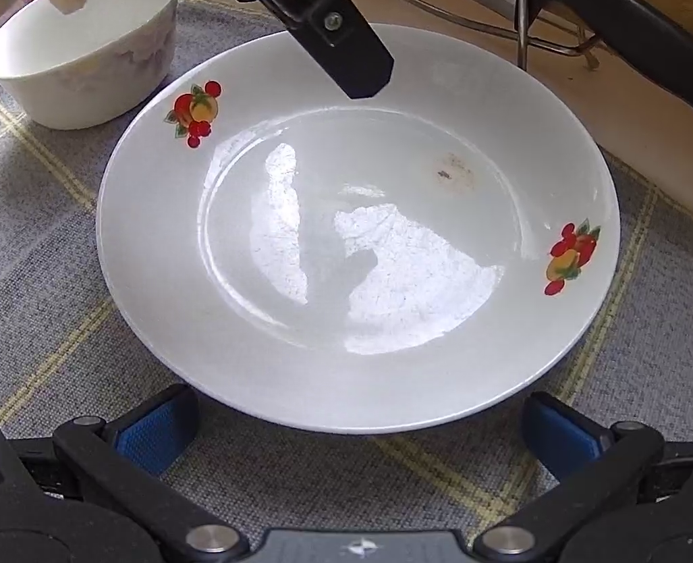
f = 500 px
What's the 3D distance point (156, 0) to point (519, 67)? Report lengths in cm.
approximately 18.5 centimeters

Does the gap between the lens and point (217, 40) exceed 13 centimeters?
yes

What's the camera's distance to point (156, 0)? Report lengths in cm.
approximately 21.9 centimeters

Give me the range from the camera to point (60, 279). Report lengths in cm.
approximately 17.8 centimeters

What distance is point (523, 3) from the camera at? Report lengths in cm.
approximately 18.4 centimeters

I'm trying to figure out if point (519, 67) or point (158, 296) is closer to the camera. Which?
point (158, 296)

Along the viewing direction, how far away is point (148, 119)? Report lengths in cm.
approximately 17.9 centimeters

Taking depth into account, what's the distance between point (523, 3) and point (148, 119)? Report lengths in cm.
approximately 16.4 centimeters

